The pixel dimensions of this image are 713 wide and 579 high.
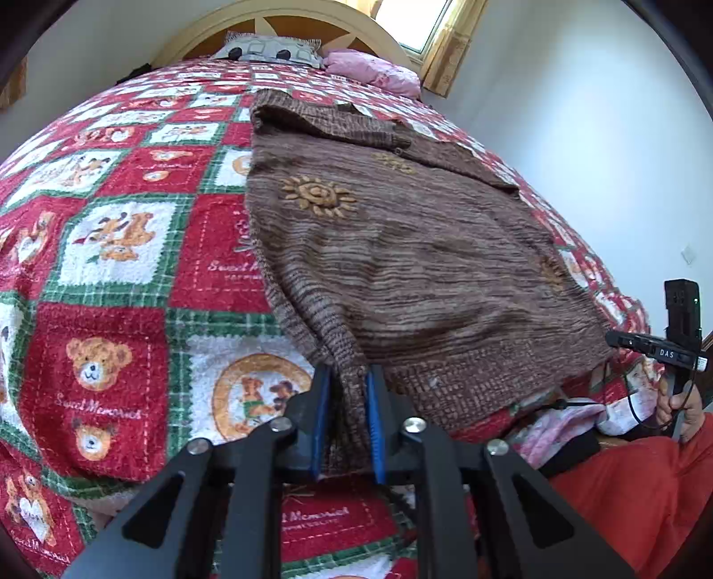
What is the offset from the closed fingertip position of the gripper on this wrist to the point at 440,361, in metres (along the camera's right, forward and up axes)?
(0.050, 0.010, 0.003)

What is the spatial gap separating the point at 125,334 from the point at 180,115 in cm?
34.3

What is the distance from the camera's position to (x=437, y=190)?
0.28 m

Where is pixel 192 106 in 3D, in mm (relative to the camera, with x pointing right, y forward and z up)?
(-241, 285, 304)

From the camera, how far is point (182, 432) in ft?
0.28

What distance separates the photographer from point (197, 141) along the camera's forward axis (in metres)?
0.20

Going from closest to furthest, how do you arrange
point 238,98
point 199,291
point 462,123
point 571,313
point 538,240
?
1. point 199,291
2. point 571,313
3. point 538,240
4. point 238,98
5. point 462,123

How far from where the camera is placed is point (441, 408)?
0.409 ft

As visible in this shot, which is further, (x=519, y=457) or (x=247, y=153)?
(x=247, y=153)

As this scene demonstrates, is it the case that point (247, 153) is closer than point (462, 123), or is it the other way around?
point (247, 153)

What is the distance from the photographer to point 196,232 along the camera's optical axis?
0.442ft

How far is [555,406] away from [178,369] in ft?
0.81

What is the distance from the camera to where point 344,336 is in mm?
116

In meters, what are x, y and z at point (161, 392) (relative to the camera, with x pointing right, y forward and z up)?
(-0.078, 0.090, -0.037)

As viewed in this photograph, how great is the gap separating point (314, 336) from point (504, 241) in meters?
0.24

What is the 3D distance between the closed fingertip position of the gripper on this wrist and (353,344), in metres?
0.02

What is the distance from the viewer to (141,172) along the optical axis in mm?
152

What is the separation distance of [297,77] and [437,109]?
5.101 ft

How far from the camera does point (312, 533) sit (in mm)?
87

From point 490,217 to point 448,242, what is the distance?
12.5 centimetres

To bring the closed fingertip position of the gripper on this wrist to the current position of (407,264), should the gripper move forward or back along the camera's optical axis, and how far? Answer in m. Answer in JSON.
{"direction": "forward", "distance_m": 0.042}

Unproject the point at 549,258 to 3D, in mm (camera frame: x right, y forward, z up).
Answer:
(254, 272, 57)

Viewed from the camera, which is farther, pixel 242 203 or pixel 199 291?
pixel 242 203

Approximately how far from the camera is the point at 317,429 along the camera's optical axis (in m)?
0.07

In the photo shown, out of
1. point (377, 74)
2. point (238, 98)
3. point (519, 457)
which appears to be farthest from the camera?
point (377, 74)

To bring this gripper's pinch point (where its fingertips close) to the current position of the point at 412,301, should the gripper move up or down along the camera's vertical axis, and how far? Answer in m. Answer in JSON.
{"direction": "up", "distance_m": 0.036}

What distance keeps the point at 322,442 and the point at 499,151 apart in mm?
2385
